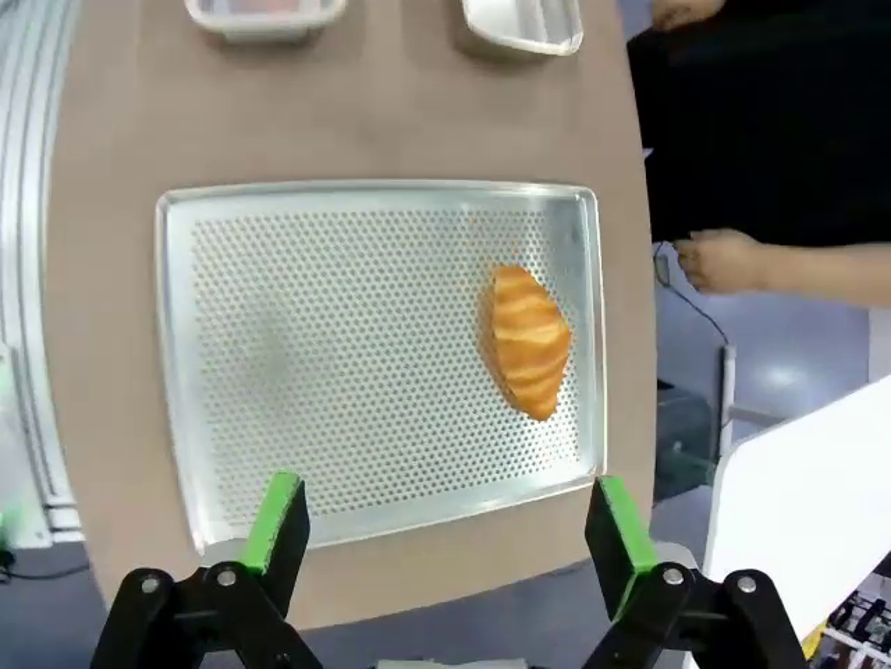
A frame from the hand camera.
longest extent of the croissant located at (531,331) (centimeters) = 12.7
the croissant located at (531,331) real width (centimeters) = 6.6
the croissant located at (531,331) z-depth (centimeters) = 42.1
